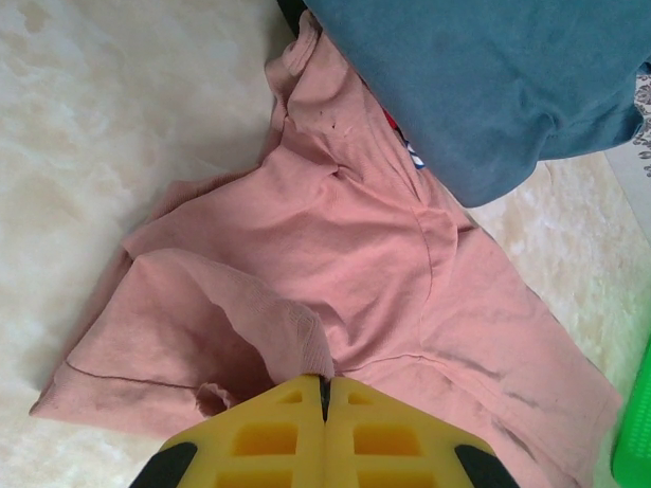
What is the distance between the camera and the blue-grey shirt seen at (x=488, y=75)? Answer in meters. Around 0.229 m.
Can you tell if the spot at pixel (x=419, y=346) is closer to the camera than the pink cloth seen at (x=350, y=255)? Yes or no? No.
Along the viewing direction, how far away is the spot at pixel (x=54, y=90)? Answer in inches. Around 7.7 in.
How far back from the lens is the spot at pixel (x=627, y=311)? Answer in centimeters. Around 59.4 cm.
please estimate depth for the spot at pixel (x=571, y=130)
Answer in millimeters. Around 256 mm.
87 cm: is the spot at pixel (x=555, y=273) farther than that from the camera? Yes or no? No.
